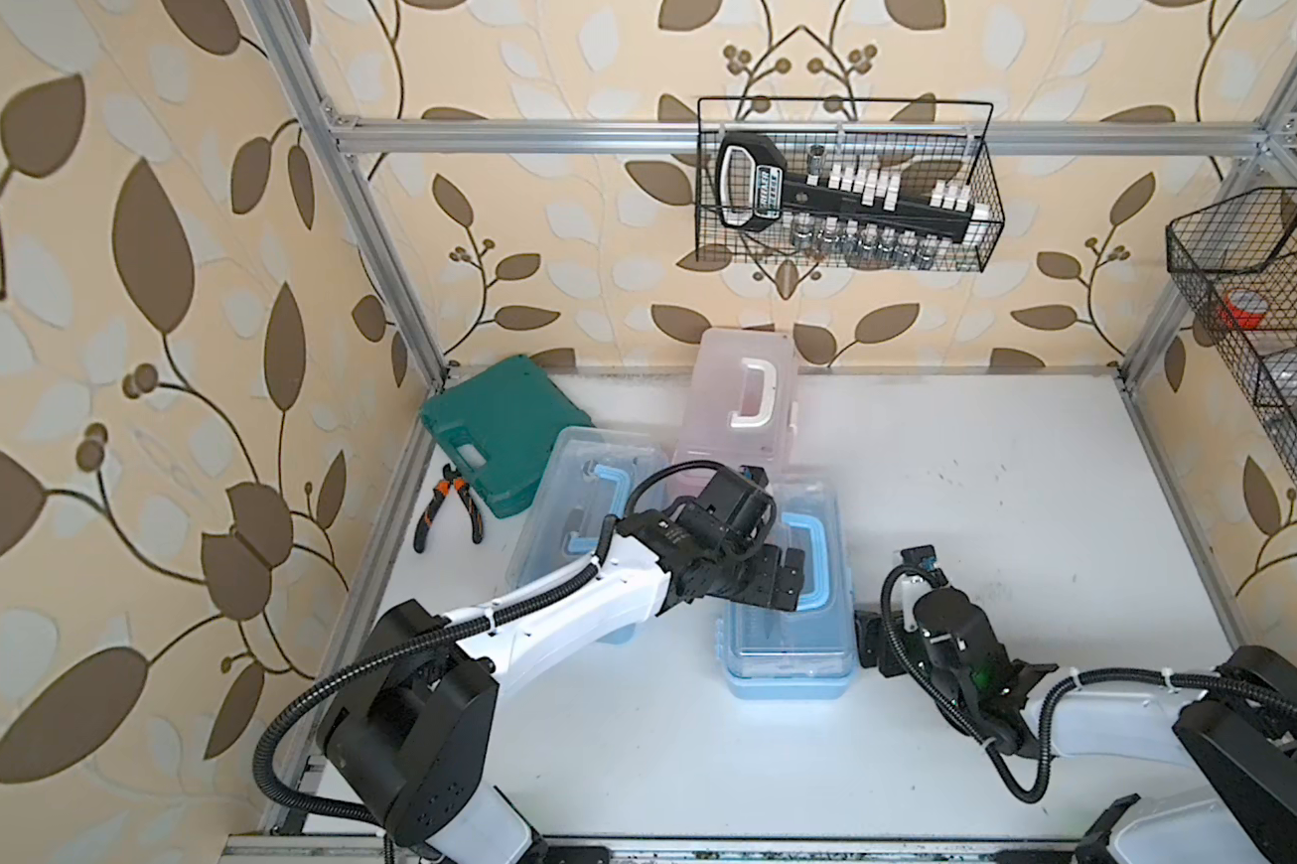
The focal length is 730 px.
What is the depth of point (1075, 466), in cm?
110.7
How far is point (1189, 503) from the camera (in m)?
1.120
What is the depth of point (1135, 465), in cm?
111.2
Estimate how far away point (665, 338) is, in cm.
121.6
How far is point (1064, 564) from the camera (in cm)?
99.1
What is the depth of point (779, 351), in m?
1.098
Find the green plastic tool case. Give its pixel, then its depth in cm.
(512, 414), 111.2 cm
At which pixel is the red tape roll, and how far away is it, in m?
(1242, 308), 0.820 m
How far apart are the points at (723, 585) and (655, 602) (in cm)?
13.6
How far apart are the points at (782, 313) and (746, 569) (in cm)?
54.9
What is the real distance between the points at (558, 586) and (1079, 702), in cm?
43.6
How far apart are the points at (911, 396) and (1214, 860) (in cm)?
77.0
